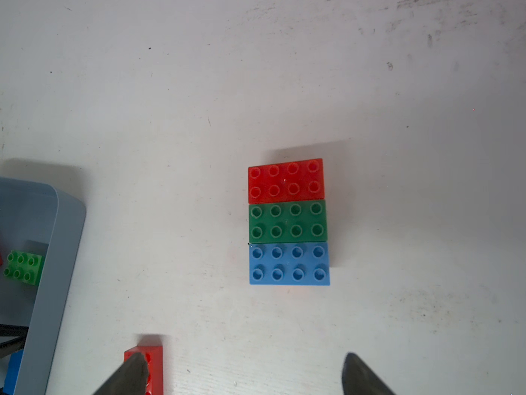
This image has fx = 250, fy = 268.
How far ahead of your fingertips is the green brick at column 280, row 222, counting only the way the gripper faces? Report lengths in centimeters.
12.4 cm or so.
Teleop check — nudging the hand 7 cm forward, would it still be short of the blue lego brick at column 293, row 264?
yes
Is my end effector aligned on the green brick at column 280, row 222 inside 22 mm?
no
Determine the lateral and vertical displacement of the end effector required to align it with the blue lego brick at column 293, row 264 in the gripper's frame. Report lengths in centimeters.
It's 4.2 cm to the right and 2.9 cm down.
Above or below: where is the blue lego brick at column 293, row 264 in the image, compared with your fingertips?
The blue lego brick at column 293, row 264 appears above the fingertips in the image.
